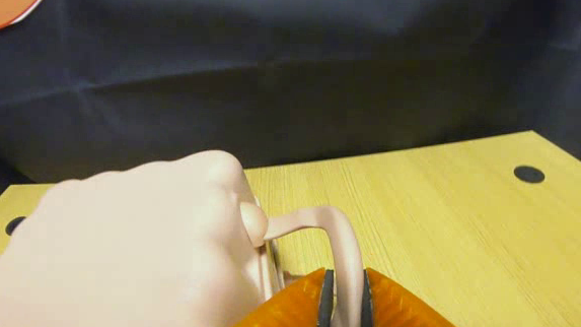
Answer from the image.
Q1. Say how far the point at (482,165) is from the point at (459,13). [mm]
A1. 250 mm.

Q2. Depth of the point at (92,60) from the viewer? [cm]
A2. 34.2 cm.

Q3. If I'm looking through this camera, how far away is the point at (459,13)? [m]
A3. 0.351 m.

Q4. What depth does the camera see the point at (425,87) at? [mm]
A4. 407 mm.

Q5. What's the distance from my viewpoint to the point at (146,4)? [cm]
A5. 31.8 cm.

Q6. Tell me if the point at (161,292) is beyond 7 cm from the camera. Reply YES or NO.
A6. YES.

